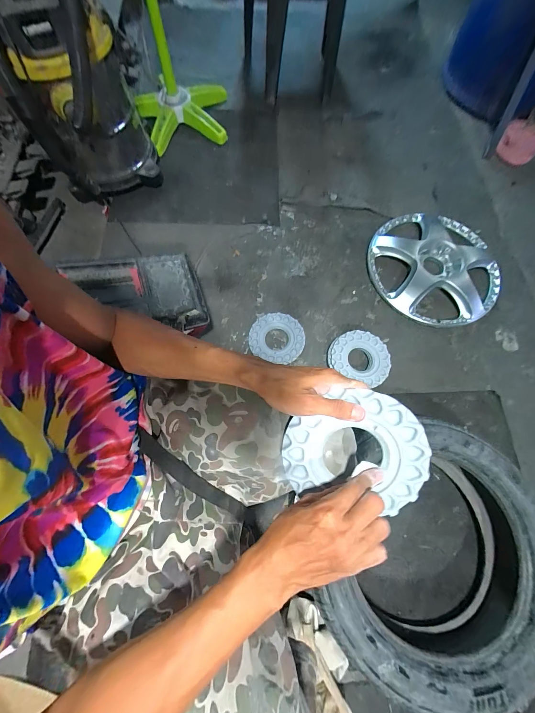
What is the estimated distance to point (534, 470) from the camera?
0.768 m

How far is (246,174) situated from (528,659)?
1525mm

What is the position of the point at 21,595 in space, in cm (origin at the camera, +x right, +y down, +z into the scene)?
(-21.0, 20.3, 23.5)

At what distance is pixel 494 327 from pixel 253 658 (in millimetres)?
1048

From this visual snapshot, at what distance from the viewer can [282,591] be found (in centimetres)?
26.9

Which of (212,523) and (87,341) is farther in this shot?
(212,523)

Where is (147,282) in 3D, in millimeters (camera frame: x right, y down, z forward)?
(-279, -172, 638)

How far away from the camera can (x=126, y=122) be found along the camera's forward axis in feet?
2.926

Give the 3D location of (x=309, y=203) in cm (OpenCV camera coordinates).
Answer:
(15.6, -56.2, 101.2)

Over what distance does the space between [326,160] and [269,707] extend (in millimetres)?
1452

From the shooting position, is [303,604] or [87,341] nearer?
[87,341]

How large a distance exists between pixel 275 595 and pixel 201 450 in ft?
0.610

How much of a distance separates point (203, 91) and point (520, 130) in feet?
4.287

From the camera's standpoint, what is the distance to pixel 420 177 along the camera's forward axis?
1159mm

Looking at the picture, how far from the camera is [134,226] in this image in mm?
981

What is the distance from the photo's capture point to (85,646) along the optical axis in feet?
1.007

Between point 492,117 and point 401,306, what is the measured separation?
3.501 ft

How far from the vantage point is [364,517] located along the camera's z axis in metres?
0.275

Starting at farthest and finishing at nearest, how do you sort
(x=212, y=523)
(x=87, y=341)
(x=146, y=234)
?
(x=146, y=234), (x=212, y=523), (x=87, y=341)

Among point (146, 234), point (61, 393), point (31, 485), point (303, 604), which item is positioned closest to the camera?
point (31, 485)

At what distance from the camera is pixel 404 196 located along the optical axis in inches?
46.69

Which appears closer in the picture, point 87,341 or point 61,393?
point 61,393

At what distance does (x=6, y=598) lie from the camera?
0.220 metres
